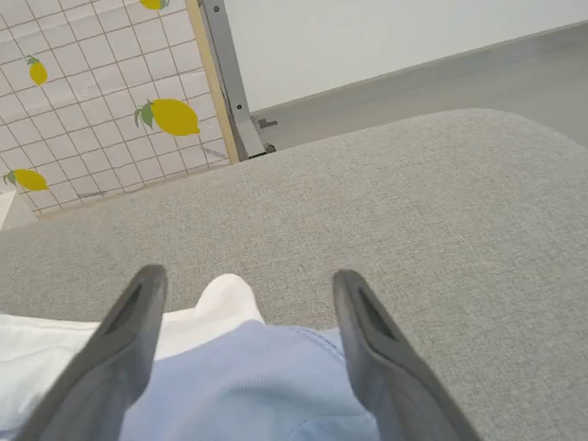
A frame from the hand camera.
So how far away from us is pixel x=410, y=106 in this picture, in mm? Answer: approximately 1133 millimeters
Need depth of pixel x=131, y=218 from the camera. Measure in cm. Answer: approximately 35.8 centimeters
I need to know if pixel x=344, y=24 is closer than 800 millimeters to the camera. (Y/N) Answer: N
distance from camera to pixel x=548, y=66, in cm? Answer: approximately 119.5 centimeters
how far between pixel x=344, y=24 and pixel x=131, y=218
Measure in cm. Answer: approximately 84.2 centimeters
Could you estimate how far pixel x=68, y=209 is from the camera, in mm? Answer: approximately 900 millimeters
